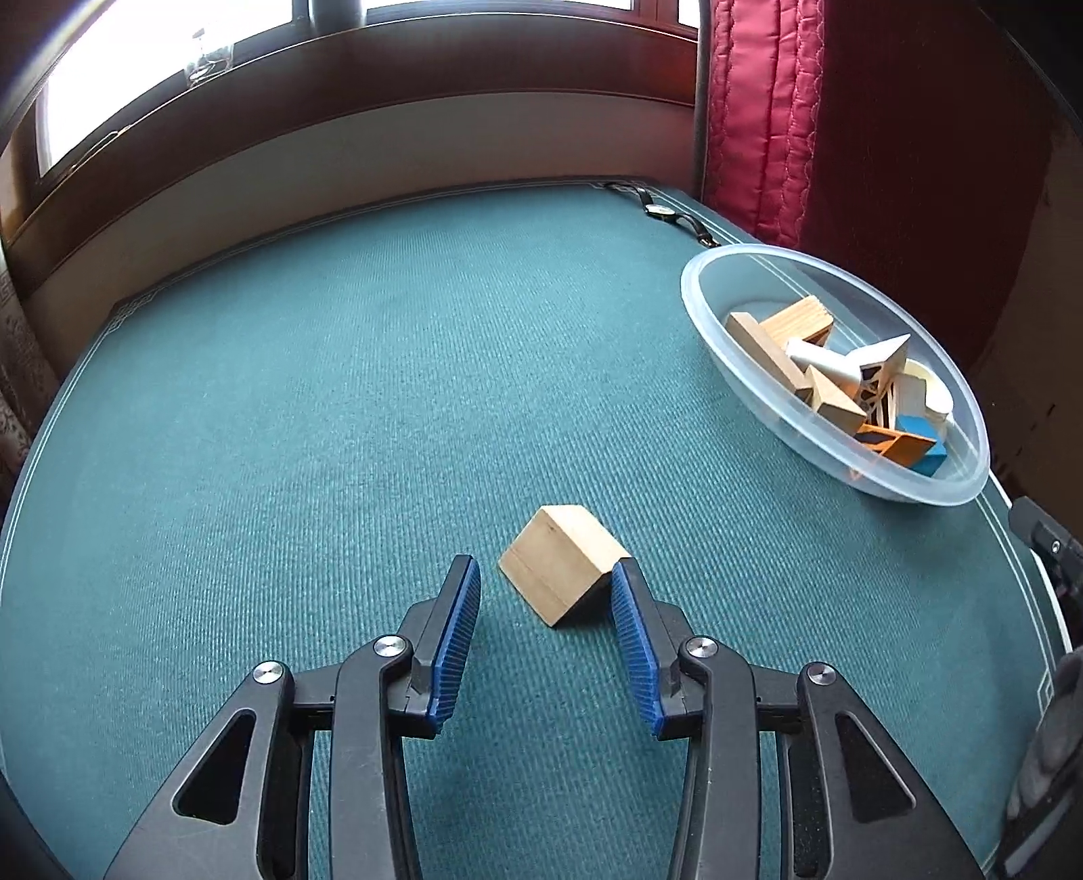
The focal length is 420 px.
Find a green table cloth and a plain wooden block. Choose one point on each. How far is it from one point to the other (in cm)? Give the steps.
Green table cloth: pixel (340, 405), depth ≈ 18.8 cm
Plain wooden block: pixel (562, 565), depth ≈ 12.0 cm
Gap across the image ≈ 12.0 cm
Depth gap = 18.8 − 12.0 = 6.8 cm
Distance = √(gap across the image² + depth gap²) = √(12.0² + 6.8²) = 13.8 cm
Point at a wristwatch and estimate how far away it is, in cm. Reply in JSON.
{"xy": [660, 212], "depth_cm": 35.1}
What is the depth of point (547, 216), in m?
0.34
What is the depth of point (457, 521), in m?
0.15
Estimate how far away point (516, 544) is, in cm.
13.2
